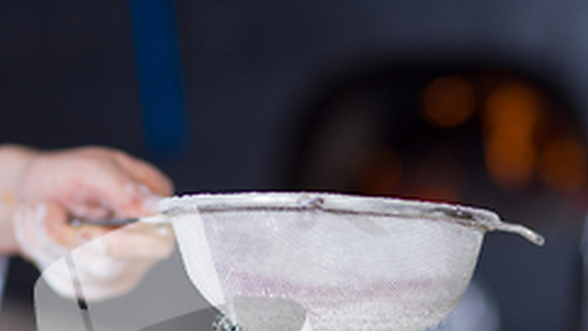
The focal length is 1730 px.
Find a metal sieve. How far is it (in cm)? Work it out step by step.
Pixel: (329, 261)
Opposite edges: (144, 222), (538, 242)
Size in pixels = √((538 − 144)² + (242 − 222)²) = 395 px
Real size ≈ 25.5 cm
Depth = focal length × real size ÷ size in pixels = 1730 × 25.5 ÷ 395 = 111.7 cm
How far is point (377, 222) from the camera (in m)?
1.109
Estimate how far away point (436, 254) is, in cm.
113.5
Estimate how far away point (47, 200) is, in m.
1.239
